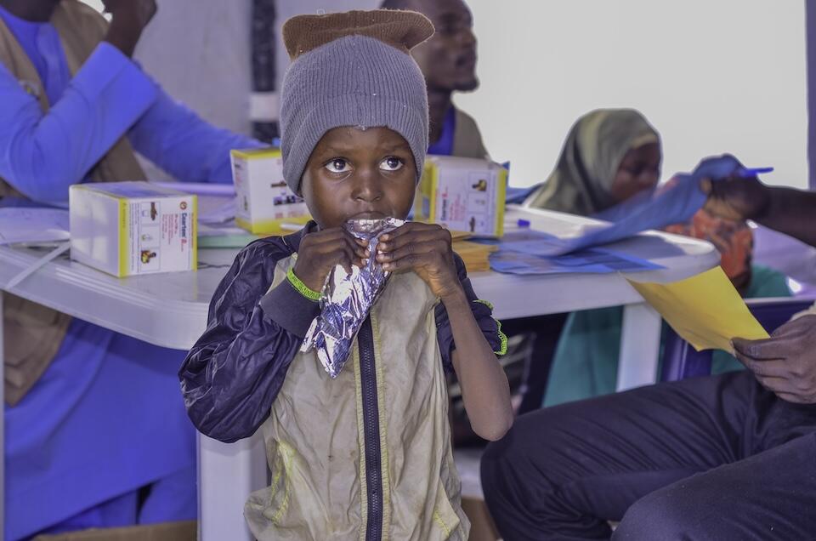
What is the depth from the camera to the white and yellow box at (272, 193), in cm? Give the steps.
Edges: (270, 147), (270, 235)
Actual size across the line of sight ~ 10.5 cm
Apparent size = 235 - 147 = 88 px
Focal length ~ 1920 px
Depth = focal length * actual size / apparent size = 1920 * 10.5 / 88 = 229.1 cm
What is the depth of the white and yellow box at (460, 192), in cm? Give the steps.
Edges: (415, 196), (506, 196)
Actual size across the line of sight ~ 11.3 cm
Apparent size = 506 - 415 = 91 px
Depth = focal length * actual size / apparent size = 1920 * 11.3 / 91 = 238.4 cm
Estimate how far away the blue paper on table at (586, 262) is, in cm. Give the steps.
Edges: (491, 269), (660, 264)
Actual size across the line of sight ~ 19.9 cm
Apparent size = sqrt((660 - 491)**2 + (269 - 264)**2) = 169 px
Depth = focal length * actual size / apparent size = 1920 * 19.9 / 169 = 226.1 cm
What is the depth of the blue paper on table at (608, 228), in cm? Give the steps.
Edges: (513, 249), (703, 180)
Actual size across the line of sight ~ 26.6 cm
Apparent size = sqrt((703 - 513)**2 + (249 - 180)**2) = 202 px
Depth = focal length * actual size / apparent size = 1920 * 26.6 / 202 = 252.8 cm
